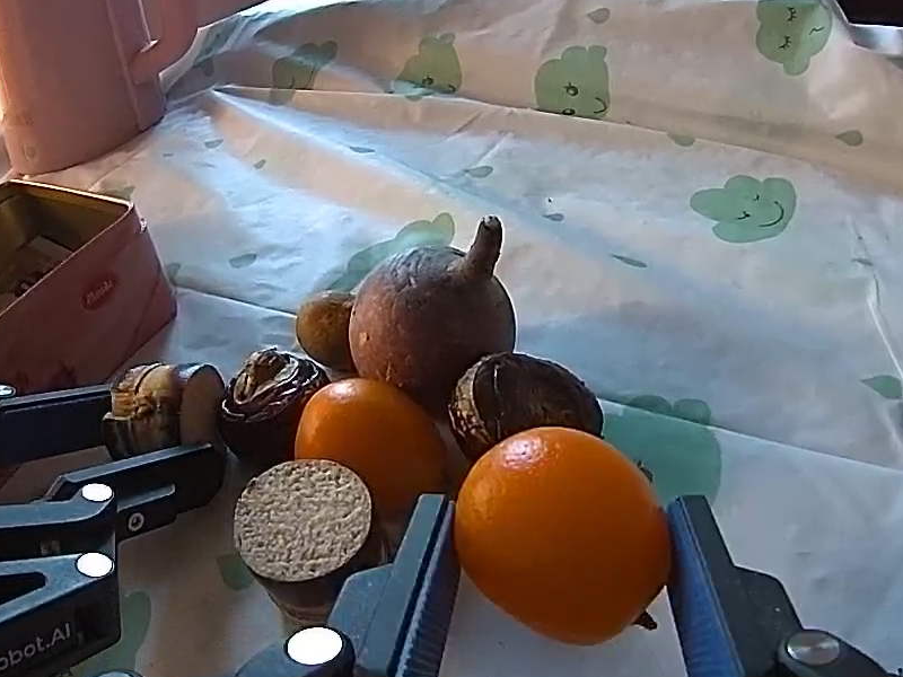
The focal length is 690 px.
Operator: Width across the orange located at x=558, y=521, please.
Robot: The orange located at x=558, y=521: about 3.6 centimeters.
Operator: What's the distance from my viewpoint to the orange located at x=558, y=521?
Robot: 10.2 centimeters.
